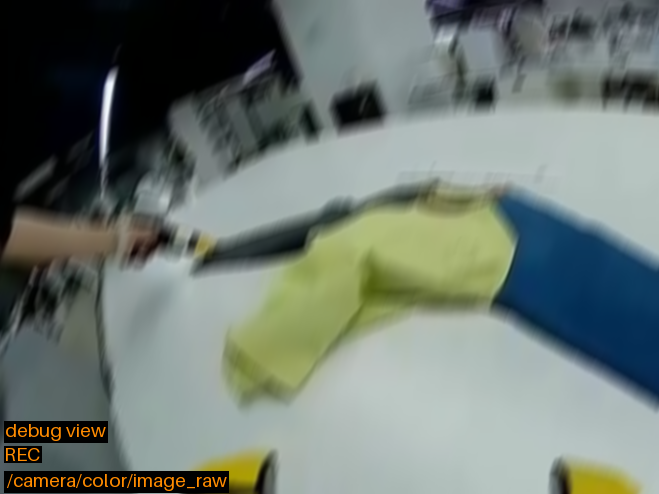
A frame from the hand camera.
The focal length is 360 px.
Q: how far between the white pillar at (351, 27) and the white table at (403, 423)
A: 313.9 cm
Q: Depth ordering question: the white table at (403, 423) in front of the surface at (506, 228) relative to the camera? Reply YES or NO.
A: YES
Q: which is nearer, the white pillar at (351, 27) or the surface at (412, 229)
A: The surface at (412, 229)
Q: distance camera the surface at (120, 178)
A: 530.9 cm
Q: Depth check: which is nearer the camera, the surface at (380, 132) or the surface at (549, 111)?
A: The surface at (549, 111)
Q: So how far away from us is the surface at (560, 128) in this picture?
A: 60.3 cm
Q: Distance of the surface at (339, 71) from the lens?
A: 297.3 cm
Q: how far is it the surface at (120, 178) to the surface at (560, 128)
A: 633.0 cm
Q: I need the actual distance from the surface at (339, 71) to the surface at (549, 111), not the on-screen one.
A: 258.2 cm
